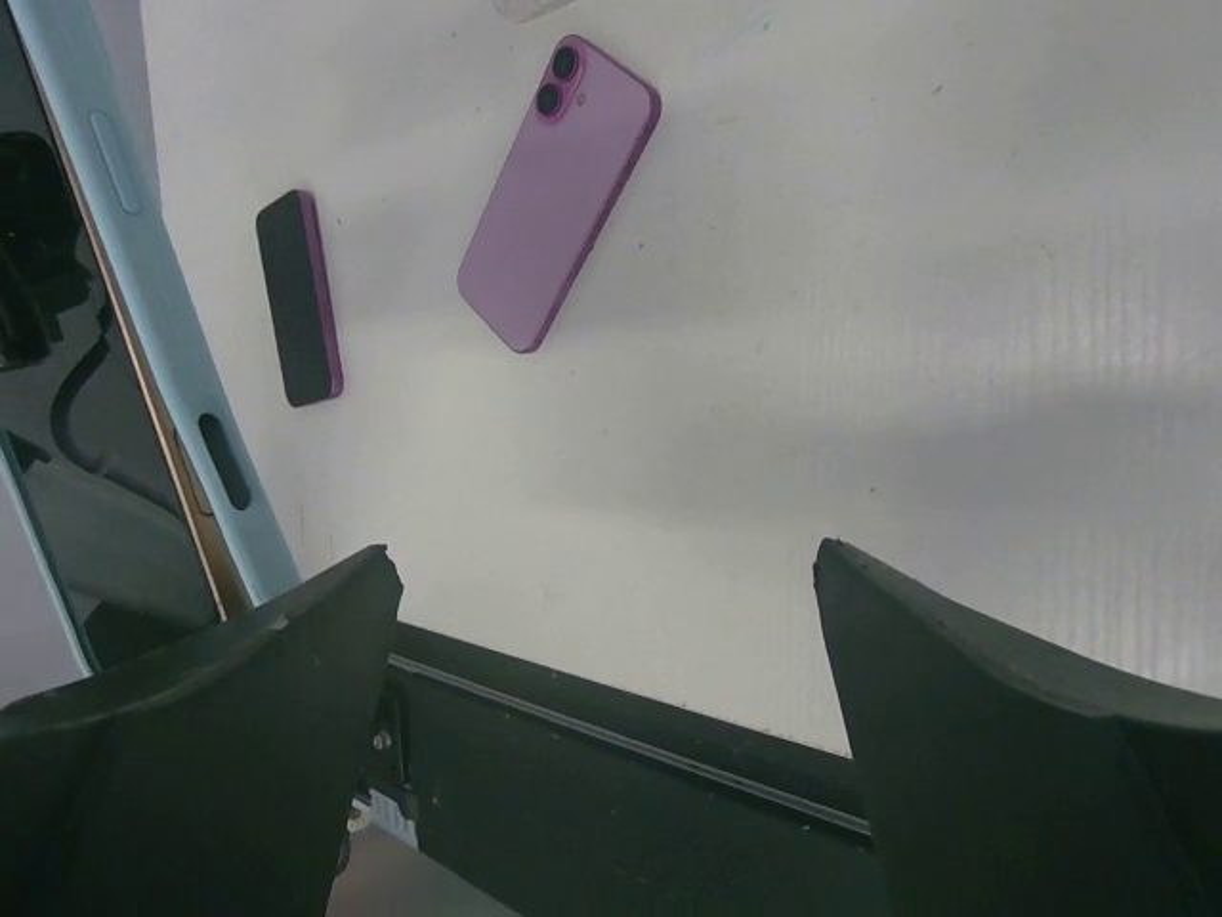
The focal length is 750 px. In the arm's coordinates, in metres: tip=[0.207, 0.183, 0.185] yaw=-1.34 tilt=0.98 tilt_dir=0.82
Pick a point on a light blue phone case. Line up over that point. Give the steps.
Light blue phone case: at (90, 148)
Where the gripper would land: (902, 467)
Offset right in the picture ≈ -0.078 m
Offset up in the picture ≈ 0.079 m
Picture right, in the arm's axes = (cos(yaw), sin(yaw)) = (cos(-1.34), sin(-1.34)) = (0.229, -0.973)
Picture up, in the arm's axes = (-sin(yaw), cos(yaw)) = (0.973, 0.229)
Move = offset right × picture right + offset up × picture up = -0.078 × (0.229, -0.973) + 0.079 × (0.973, 0.229) = (0.059, 0.094) m
Goal = tip + move = (0.207, 0.183) + (0.059, 0.094) = (0.266, 0.277) m
Length of the move = √(0.059² + 0.094²) = 0.111 m
Lined up before the move (within 0.02 m)? 0.111 ≥ 0.02, so no
